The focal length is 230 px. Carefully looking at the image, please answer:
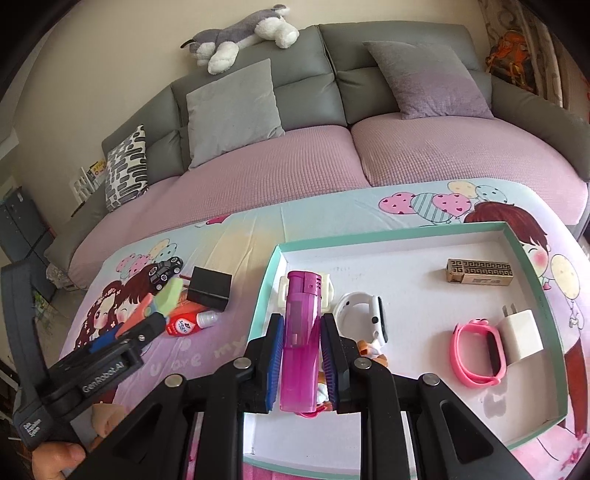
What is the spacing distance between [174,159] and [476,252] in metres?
1.224

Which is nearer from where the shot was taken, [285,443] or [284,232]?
[285,443]

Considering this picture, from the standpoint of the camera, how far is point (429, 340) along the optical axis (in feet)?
0.555

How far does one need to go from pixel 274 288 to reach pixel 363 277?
3.87 inches

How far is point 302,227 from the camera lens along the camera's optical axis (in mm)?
326

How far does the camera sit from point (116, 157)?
2.711ft

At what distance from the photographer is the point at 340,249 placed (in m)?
0.257

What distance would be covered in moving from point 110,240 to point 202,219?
605 millimetres

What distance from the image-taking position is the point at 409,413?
0.061 meters

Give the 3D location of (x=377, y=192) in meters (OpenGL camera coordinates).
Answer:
(0.126, 0.110, -0.339)

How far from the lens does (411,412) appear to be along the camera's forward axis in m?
0.061

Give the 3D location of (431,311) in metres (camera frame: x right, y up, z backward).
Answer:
(0.126, -0.048, -0.186)

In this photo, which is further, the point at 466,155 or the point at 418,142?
the point at 418,142

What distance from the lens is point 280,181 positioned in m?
0.478

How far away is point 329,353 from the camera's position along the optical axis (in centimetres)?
8.7

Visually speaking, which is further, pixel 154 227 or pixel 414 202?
pixel 154 227

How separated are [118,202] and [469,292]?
1.394 meters
